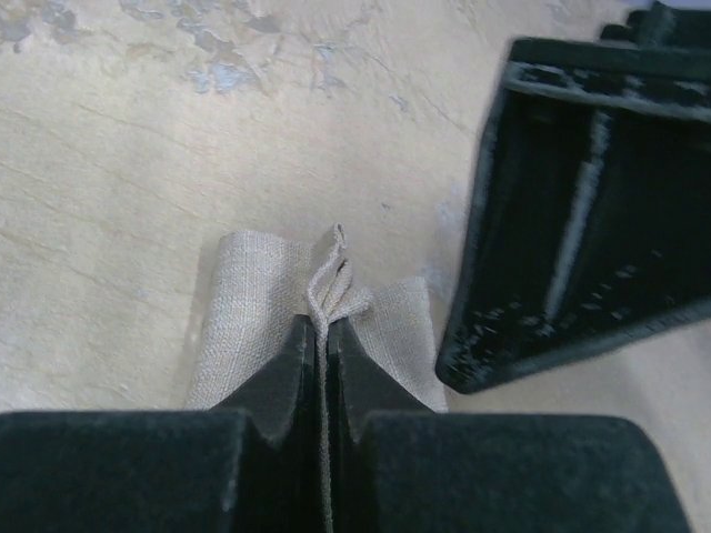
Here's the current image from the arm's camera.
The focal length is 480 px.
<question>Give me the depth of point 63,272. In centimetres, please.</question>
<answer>15.0</answer>
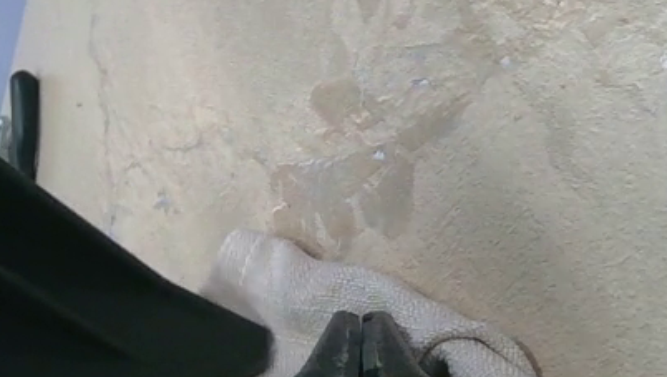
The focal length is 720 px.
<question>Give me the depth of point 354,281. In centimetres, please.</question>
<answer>16.2</answer>
